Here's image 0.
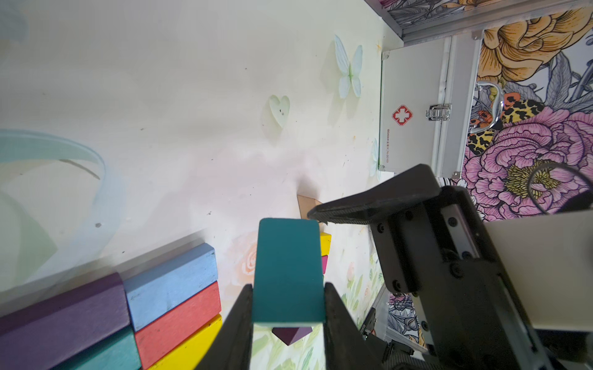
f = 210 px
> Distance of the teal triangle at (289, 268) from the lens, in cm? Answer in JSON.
{"value_cm": 9.9}
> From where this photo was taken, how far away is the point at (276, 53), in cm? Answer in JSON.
{"value_cm": 22.1}
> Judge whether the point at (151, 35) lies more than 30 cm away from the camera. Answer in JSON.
{"value": false}
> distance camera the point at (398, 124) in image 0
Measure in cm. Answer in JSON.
{"value_cm": 46.8}
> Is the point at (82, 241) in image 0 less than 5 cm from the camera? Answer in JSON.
{"value": false}
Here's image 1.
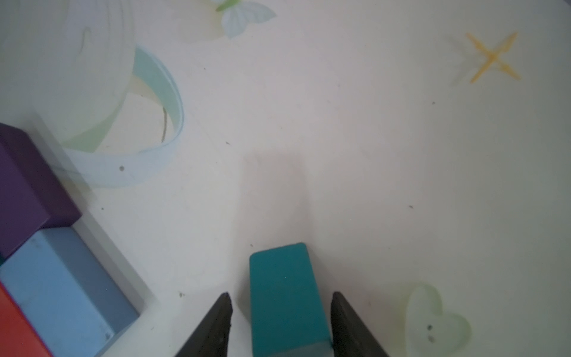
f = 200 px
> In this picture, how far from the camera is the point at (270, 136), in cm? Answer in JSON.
{"value_cm": 11.0}
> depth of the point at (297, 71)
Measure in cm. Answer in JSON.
{"value_cm": 11.3}
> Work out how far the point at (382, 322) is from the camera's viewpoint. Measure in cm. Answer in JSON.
{"value_cm": 10.1}
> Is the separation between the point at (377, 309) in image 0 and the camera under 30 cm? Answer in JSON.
{"value": false}
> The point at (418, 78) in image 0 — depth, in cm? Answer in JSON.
{"value_cm": 42.1}
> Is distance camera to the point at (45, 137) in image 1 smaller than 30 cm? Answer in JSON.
{"value": true}
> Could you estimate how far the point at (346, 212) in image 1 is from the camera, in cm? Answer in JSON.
{"value_cm": 10.6}
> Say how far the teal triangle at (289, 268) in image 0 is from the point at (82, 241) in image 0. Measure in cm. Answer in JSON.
{"value_cm": 12.4}
